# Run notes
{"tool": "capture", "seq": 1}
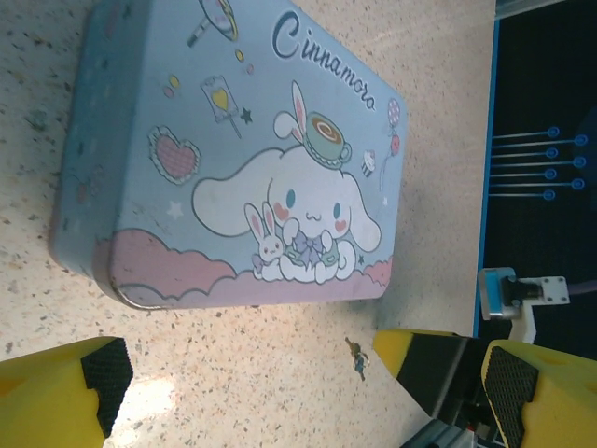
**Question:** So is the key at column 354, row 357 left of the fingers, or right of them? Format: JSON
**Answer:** {"result": "right"}

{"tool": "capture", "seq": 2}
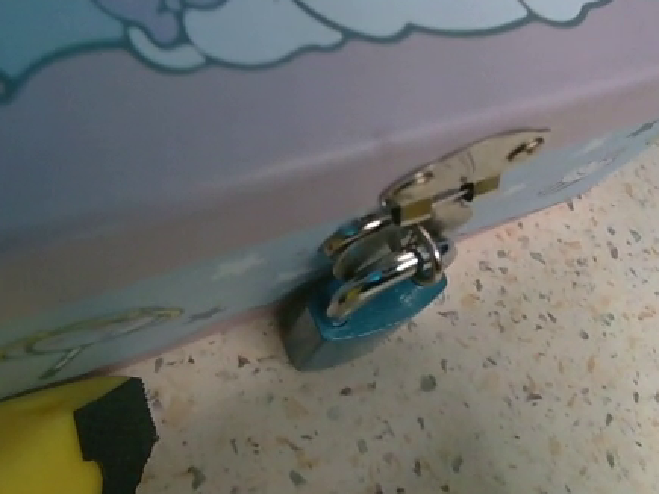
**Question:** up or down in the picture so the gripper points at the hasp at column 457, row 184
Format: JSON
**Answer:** {"result": "up"}

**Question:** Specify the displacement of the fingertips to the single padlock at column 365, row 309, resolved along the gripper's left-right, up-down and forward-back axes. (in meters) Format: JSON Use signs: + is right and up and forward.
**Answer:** {"right_m": -0.010, "up_m": 0.013, "forward_m": 0.009}

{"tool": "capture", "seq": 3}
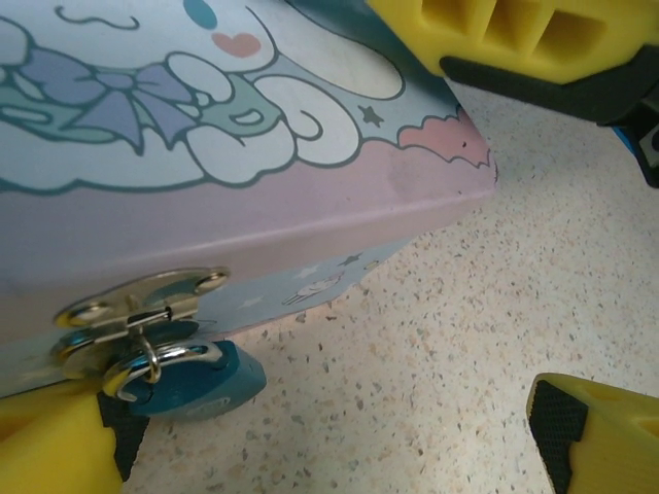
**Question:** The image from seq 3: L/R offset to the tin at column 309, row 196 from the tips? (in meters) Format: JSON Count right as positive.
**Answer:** {"right_m": -0.004}

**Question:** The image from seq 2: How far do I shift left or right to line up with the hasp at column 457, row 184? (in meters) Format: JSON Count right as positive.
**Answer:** {"right_m": 0.003}

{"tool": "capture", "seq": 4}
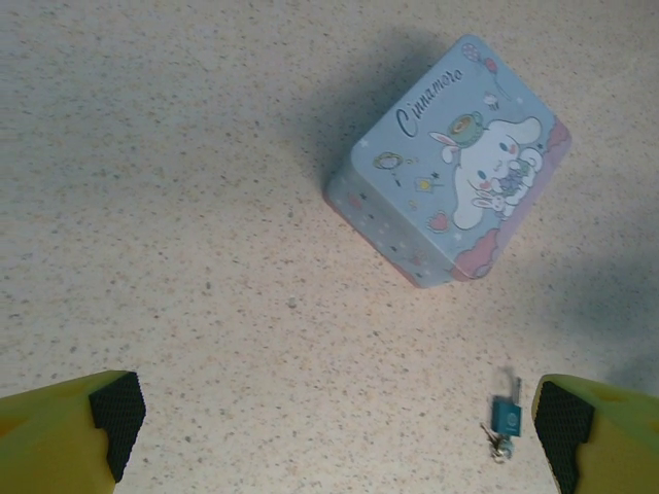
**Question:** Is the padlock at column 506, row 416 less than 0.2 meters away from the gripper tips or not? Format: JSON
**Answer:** {"result": false}

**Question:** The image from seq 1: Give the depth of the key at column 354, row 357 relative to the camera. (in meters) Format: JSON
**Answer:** {"result_m": 0.344}

